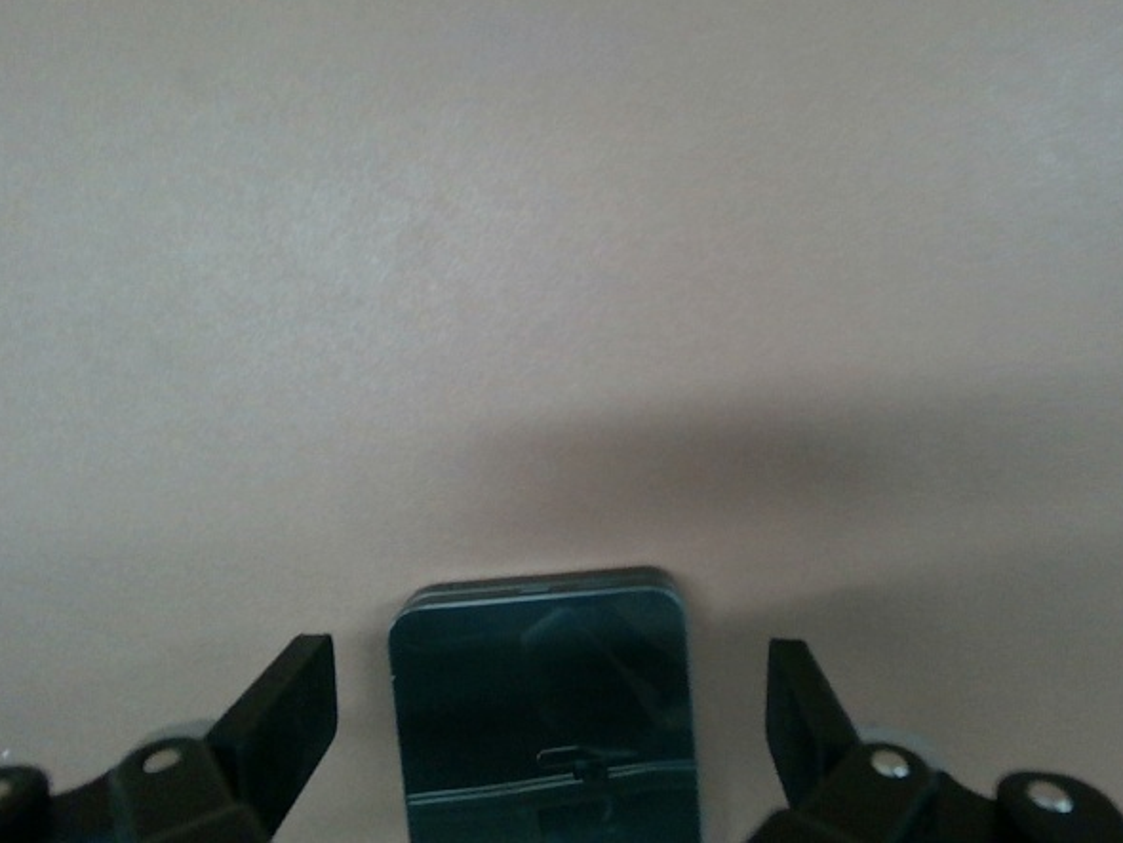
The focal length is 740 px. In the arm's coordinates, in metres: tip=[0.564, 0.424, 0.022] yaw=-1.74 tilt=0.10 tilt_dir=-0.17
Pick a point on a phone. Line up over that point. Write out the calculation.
Phone: pixel (545, 686)
Going straight down, the gripper lands at: (560, 640)
Offset right in the picture ≈ -0.004 m
Offset up in the picture ≈ -0.012 m
Picture right, in the arm's axes = (cos(yaw), sin(yaw)) = (cos(-1.74), sin(-1.74)) = (-0.168, -0.986)
Picture up, in the arm's axes = (-sin(yaw), cos(yaw)) = (0.986, -0.168)
Move = offset right · picture right + offset up · picture up = -0.004 · (-0.168, -0.986) + (-0.012) · (0.986, -0.168) = (-0.011, 0.006) m
New position = tip + move = (0.564, 0.424) + (-0.011, 0.006) = (0.553, 0.430) m
Length of the move = √((-0.011)² + 0.006²) = 0.013 m
Lined up before the move (within 0.02 m)? 0.013 < 0.02, so yes
